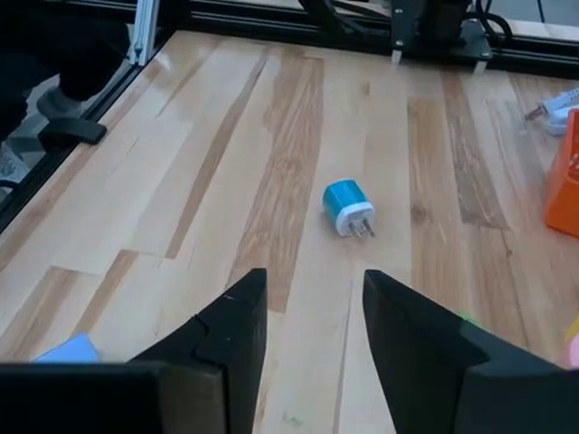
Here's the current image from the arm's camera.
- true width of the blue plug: 1.3 inches
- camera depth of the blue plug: 11.7 inches
